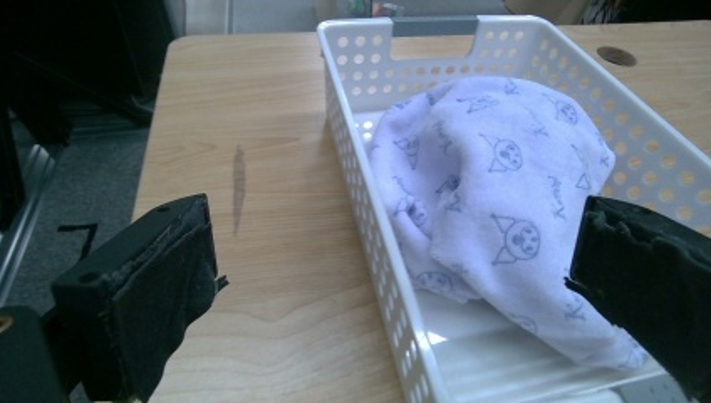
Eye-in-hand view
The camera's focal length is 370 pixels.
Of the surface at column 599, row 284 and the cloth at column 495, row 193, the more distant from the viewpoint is the cloth at column 495, row 193.
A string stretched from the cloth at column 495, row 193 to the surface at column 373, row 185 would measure 7.0 cm.
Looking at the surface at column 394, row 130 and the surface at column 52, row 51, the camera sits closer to the surface at column 394, row 130.
